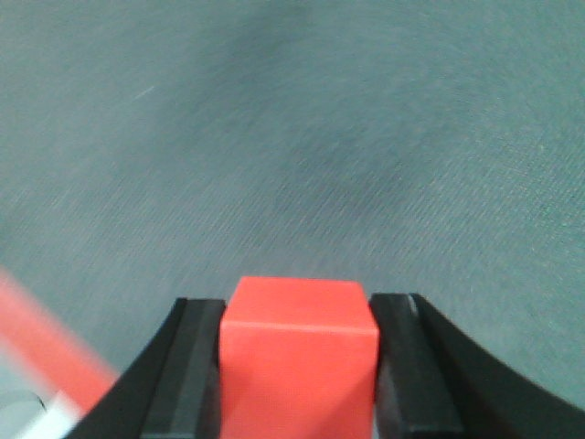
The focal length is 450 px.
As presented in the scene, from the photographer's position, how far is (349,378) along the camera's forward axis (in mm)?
97

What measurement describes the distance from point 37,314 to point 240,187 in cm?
13.0

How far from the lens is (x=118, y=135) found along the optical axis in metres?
0.255

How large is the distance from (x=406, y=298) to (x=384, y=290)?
0.131 m

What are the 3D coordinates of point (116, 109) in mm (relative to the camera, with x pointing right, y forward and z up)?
(-100, 257, 54)

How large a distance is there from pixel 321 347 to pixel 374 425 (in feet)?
0.082

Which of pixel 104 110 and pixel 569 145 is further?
pixel 104 110

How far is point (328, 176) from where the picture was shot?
24.4 centimetres

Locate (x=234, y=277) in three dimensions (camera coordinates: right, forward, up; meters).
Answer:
(-0.031, 0.242, -0.040)

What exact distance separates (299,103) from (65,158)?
0.445 feet

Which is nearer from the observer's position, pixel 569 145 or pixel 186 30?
pixel 569 145

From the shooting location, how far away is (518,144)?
23.9 cm

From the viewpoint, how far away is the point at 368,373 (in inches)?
3.77

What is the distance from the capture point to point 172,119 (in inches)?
10.00

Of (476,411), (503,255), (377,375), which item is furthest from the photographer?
(503,255)

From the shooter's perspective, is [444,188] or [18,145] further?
[18,145]

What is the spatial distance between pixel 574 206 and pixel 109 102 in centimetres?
25.7

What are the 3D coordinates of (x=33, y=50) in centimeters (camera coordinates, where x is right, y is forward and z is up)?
(-15.1, 26.5, 8.9)

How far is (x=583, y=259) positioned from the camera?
0.230 meters

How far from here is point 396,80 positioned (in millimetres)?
247

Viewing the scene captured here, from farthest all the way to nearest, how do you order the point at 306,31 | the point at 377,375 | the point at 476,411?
the point at 306,31 → the point at 377,375 → the point at 476,411

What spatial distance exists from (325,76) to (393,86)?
3.7cm

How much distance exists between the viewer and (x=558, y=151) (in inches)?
9.33
